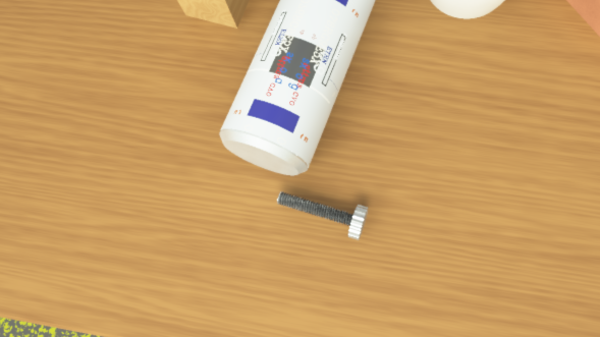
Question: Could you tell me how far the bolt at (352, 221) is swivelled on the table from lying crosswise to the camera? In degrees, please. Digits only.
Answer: 19

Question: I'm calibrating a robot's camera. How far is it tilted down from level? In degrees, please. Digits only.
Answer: 72

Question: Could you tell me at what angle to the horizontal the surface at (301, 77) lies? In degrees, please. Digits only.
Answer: 23

